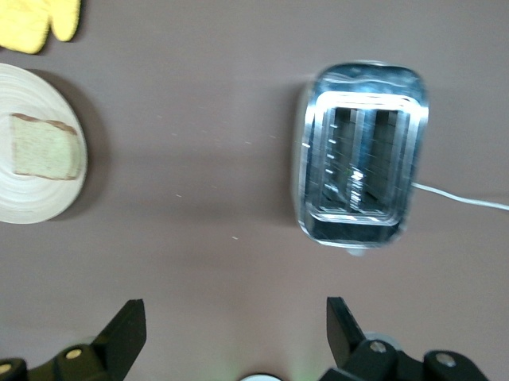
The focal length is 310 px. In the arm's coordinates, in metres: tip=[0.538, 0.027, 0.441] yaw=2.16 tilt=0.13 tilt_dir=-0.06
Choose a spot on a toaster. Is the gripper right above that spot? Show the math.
Toaster: at (362, 155)
Spot straight below the gripper: (266, 173)
Gap right in the image ≈ 0.132 m
Gap up in the image ≈ 0.052 m
Image right, in the arm's axes = (cos(yaw), sin(yaw)) = (cos(2.16), sin(2.16)) = (-0.556, 0.831)
Image up, in the arm's axes = (-sin(yaw), cos(yaw)) = (-0.831, -0.556)
Move = gap right · image right + gap up · image up = 0.132 · (-0.556, 0.831) + 0.052 · (-0.831, -0.556) = (-0.117, 0.081) m
Goal = tip + move = (0.538, 0.027) + (-0.117, 0.081) = (0.421, 0.108) m
Length of the move = √((-0.117)² + 0.081²) = 0.142 m
Lined up (within 0.02 m)? 0.142 ≥ 0.02, so no
